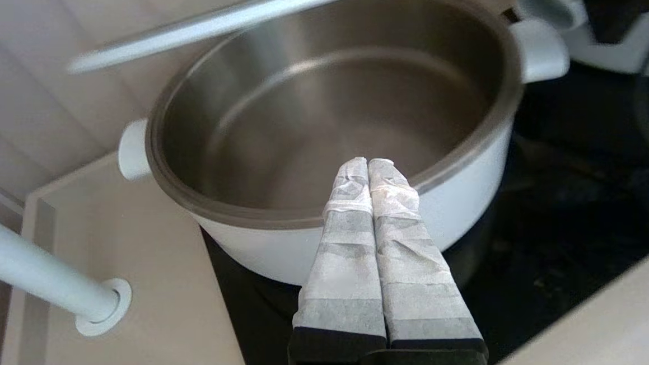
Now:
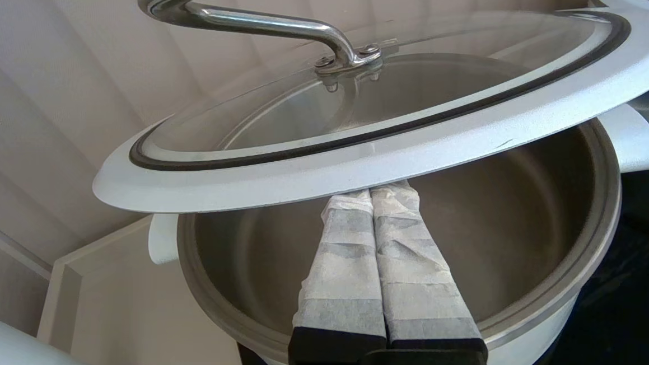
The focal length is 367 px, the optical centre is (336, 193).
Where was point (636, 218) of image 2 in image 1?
[552, 131]
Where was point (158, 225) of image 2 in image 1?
[127, 143]
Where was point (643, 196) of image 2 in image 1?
[560, 113]
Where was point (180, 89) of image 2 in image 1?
[139, 23]
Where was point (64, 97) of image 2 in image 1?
[20, 28]
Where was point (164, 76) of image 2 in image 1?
[122, 9]
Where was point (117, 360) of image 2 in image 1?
[97, 273]
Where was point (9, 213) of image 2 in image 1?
out of view
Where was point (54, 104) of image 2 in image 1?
[10, 35]
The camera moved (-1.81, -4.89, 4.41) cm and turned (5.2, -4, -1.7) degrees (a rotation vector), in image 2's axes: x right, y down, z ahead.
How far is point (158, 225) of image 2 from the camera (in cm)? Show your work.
Match in image 1: (127, 143)
Lens distortion: small
With the camera's turn undone = (127, 143) rotated by (-5.2, 4, 1.7) degrees = (162, 172)
Shift in y = 172 - 225 = -53 px
Pixels from centre = 172 - 193 = -21 px
Depth = (focal length · move down - pixels from centre · move ahead) / shift = (367 · (-4.89) - (-21) · 4.41) / (-53) = (-1794.63 - (-92.61)) / (-53) = -1702.02 / (-53) = 32.1 cm
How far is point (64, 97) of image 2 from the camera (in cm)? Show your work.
Match in image 1: (20, 28)
Lens distortion: small
With the camera's turn undone = (20, 28) rotated by (-5.2, 4, 1.7) degrees = (76, 66)
Shift in y = 66 - 97 = -31 px
Pixels from centre = 66 - 193 = -127 px
Depth = (focal length · move down - pixels from centre · move ahead) / shift = (367 · (-4.89) - (-127) · 4.41) / (-31) = (-1794.63 - (-560.07)) / (-31) = -1234.56 / (-31) = 39.8 cm
